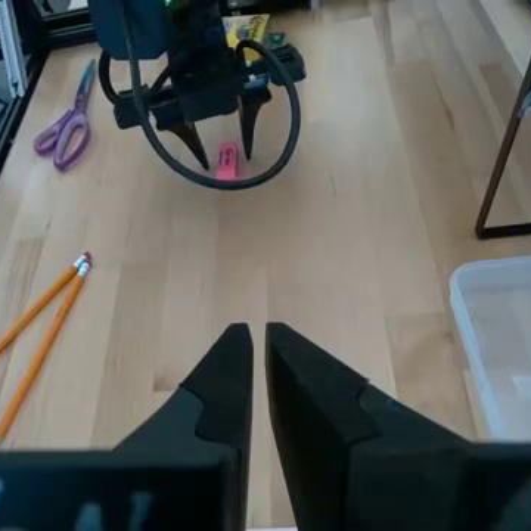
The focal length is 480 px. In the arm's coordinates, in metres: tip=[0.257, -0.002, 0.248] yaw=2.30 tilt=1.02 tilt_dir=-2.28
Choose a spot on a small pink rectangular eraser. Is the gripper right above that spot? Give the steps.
Small pink rectangular eraser: pixel (229, 146)
Where the gripper would land: (319, 524)
Offset right in the image ≈ -0.050 m
Offset up in the image ≈ 0.366 m
Image right, in the arm's axes = (cos(yaw), sin(yaw)) = (cos(2.30), sin(2.30)) = (-0.666, 0.746)
Image up, in the arm's axes = (-sin(yaw), cos(yaw)) = (-0.746, -0.666)
Move = offset right × image right + offset up × image up = -0.050 × (-0.666, 0.746) + 0.366 × (-0.746, -0.666) = (-0.240, -0.281) m
New position = tip + move = (0.257, -0.002) + (-0.240, -0.281) = (0.017, -0.283) m
Distance to move = √((-0.240)² + (-0.281)²) = 0.370 m
Lined up (within 0.02 m)? 0.370 ≥ 0.02, so no
